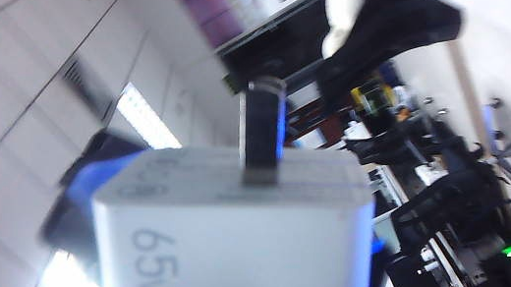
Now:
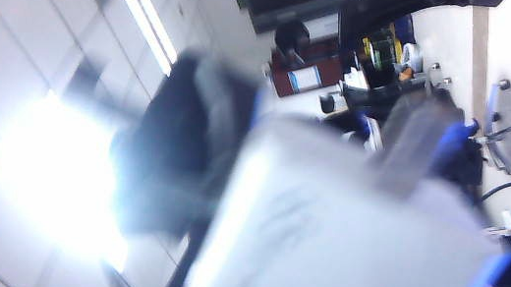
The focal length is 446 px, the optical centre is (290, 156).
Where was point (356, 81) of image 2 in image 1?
[358, 132]
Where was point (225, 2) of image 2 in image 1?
[218, 92]
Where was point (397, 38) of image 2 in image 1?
[386, 84]
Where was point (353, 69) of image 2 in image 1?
[353, 122]
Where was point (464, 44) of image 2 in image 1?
[448, 75]
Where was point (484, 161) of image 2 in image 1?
[501, 180]
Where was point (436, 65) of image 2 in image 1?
[429, 99]
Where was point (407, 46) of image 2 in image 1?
[397, 89]
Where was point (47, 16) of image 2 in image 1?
[58, 147]
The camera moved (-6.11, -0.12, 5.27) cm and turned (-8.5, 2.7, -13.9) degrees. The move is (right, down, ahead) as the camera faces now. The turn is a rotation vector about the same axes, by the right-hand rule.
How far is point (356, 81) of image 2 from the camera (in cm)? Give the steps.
Match in image 1: (358, 132)
Lens distortion: small
Corrected for the turn = (358, 132) rotated by (8.5, -2.7, 13.9) degrees = (350, 80)
Shift in x = 350 - 356 = -6 px, too small to triangulate
Depth ≈ 478.8 cm
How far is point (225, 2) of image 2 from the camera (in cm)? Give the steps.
Match in image 1: (218, 92)
Lens distortion: small
Corrected for the turn = (218, 92) rotated by (8.5, -2.7, 13.9) degrees = (220, 3)
Shift in x = 220 - 225 = -5 px, too small to triangulate
Depth ≈ 584.5 cm
